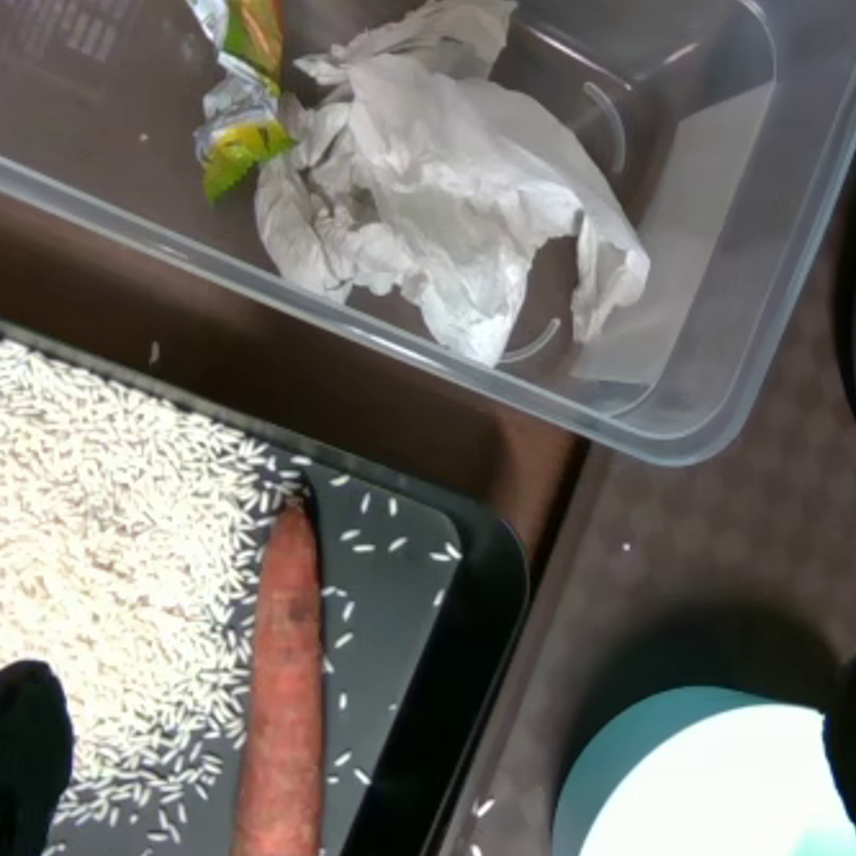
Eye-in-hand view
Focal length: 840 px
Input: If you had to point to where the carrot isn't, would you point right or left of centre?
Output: Right.
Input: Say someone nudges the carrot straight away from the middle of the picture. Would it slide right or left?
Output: Left.
